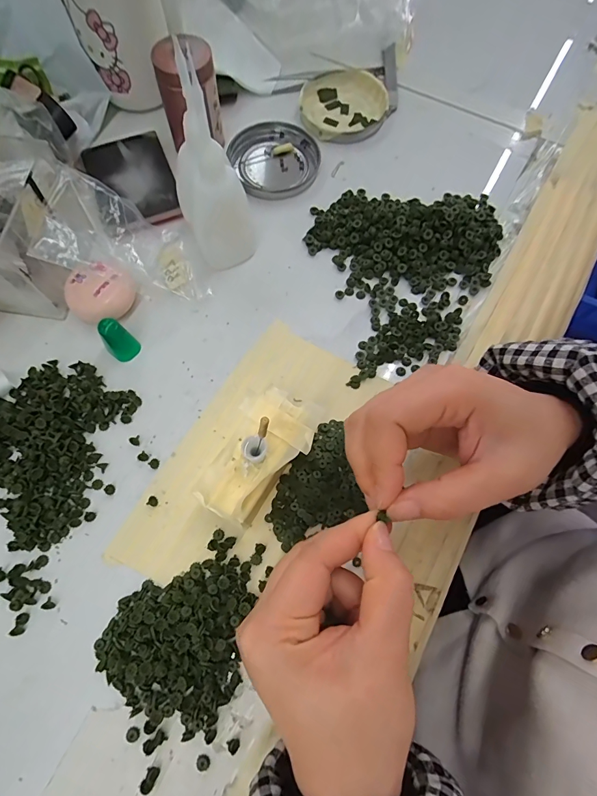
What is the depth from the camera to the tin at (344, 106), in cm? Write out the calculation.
Edge pixels: (299, 106), (389, 106)
True size across the view ≈ 8.2 cm
Apparent size = 389 − 299 = 90 px
Focal length ≈ 370 px
Distance from the camera = focal length × true size / apparent size = 370 × 8.2 / 90 = 33.7 cm
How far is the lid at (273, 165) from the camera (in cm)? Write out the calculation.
Edge pixels: (226, 154), (320, 154)
True size across the view ≈ 8.3 cm
Apparent size = 320 − 226 = 94 px
Distance from the camera = focal length × true size / apparent size = 370 × 8.3 / 94 = 32.7 cm
